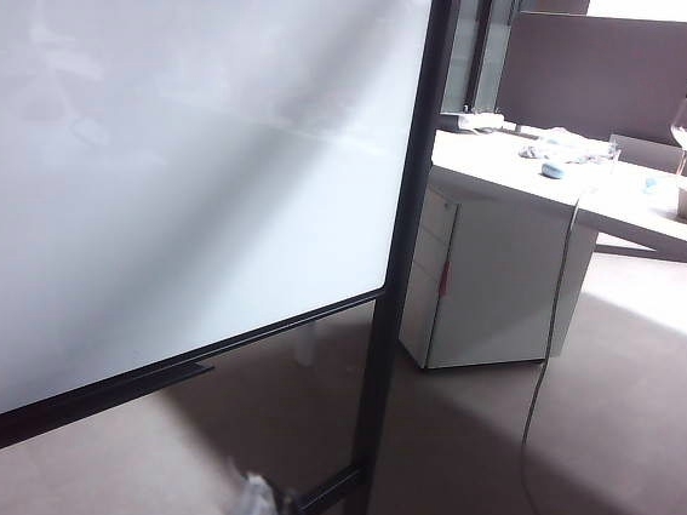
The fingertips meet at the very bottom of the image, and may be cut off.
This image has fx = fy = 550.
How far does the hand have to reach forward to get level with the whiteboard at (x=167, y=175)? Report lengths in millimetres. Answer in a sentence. Only counting the approach direction, the whiteboard at (x=167, y=175) is forward of the fingertip plane by 401 millimetres.
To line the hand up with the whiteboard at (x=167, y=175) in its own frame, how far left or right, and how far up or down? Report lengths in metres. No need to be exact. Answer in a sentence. To center the whiteboard at (x=167, y=175) on the tool axis, the gripper moves 0.13 metres left and 0.06 metres down.
